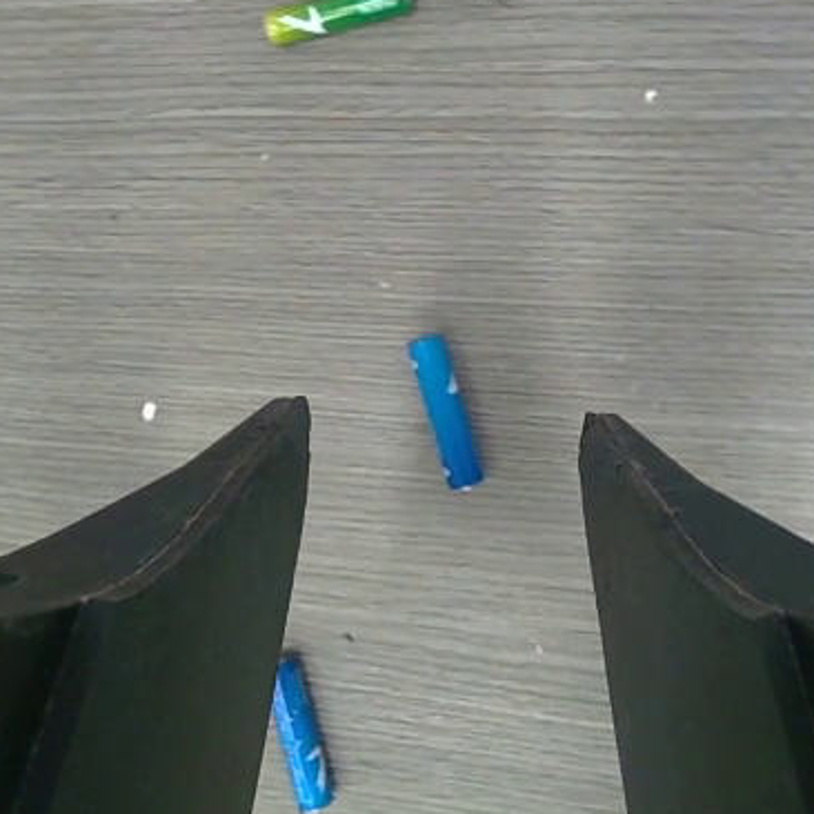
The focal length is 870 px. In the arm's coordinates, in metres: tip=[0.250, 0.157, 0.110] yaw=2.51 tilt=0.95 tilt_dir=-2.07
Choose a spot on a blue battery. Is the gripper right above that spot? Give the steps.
Blue battery: at (432, 359)
Spot straight below the gripper: (511, 408)
Offset right in the image ≈ -0.021 m
Offset up in the image ≈ 0.013 m
Image right, in the arm's axes = (cos(yaw), sin(yaw)) = (cos(2.51), sin(2.51)) = (-0.807, 0.590)
Image up, in the arm's axes = (-sin(yaw), cos(yaw)) = (-0.590, -0.807)
Move = offset right × image right + offset up × image up = -0.021 × (-0.807, 0.590) + 0.013 × (-0.590, -0.807) = (0.009, -0.023) m
Target = tip + move = (0.250, 0.157) + (0.009, -0.023) = (0.259, 0.134) m
Length of the move = √(0.009² + (-0.023)²) = 0.025 m
Lined up (within 0.02 m)? 0.025 ≥ 0.02, so no
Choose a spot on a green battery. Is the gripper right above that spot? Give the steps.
Green battery: at (356, 7)
Spot straight below the gripper: (511, 408)
Offset right in the image ≈ -0.043 m
Offset up in the image ≈ 0.113 m
Image right, in the arm's axes = (cos(yaw), sin(yaw)) = (cos(2.51), sin(2.51)) = (-0.807, 0.590)
Image up, in the arm's axes = (-sin(yaw), cos(yaw)) = (-0.590, -0.807)
Move = offset right × image right + offset up × image up = -0.043 × (-0.807, 0.590) + 0.113 × (-0.590, -0.807) = (-0.032, -0.117) m
Target = tip + move = (0.250, 0.157) + (-0.032, -0.117) = (0.218, 0.040) m
Length of the move = √((-0.032)² + (-0.117)²) = 0.121 m
Lined up (within 0.02 m)? 0.121 ≥ 0.02, so no
